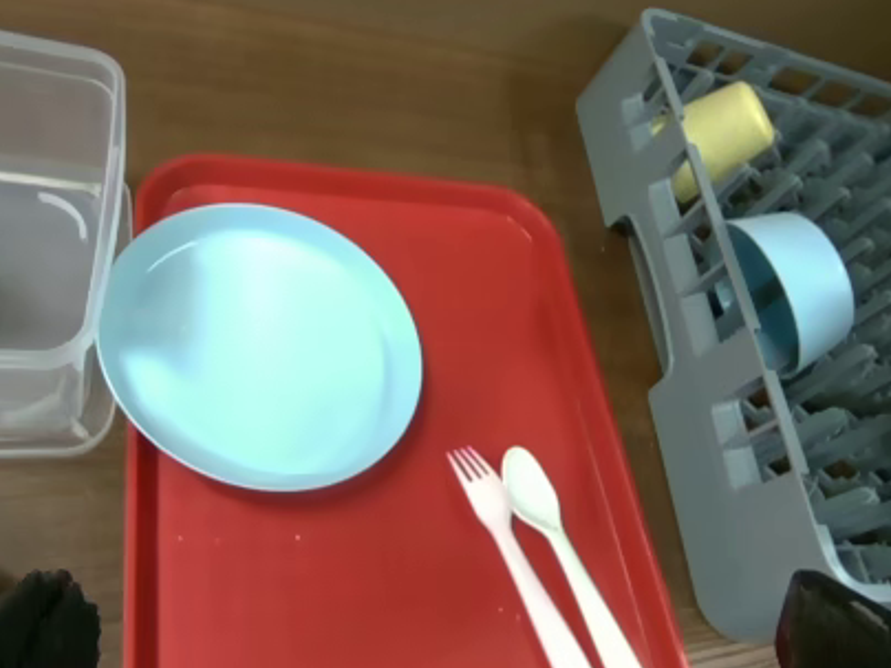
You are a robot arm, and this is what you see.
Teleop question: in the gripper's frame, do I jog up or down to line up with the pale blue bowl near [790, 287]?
Down

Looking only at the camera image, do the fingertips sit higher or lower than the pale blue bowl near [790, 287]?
Lower

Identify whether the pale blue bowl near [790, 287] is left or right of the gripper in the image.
Right

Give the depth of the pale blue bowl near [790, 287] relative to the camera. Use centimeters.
Approximately 43.7 cm

